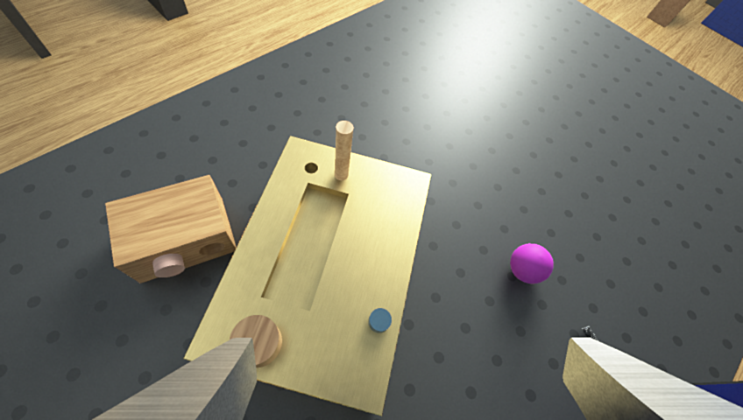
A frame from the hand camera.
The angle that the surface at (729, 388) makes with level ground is 90 degrees.
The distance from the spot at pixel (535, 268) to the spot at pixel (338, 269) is 18.9 centimetres.
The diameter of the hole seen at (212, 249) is 2.2 centimetres.
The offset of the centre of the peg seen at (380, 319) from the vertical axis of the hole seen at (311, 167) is 15.7 centimetres.
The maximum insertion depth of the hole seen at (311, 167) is 1.1 centimetres.
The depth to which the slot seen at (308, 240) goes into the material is 0.9 centimetres.
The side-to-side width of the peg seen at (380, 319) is 1.7 centimetres.
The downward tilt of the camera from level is 61 degrees.
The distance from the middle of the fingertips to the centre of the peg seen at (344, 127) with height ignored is 18.2 centimetres.
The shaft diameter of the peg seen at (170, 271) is 2.3 centimetres.
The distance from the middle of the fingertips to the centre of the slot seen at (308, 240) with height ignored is 12.0 centimetres.
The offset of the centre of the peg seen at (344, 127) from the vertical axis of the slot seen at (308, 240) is 7.5 centimetres.
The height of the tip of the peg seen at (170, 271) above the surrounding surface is 1.1 centimetres.
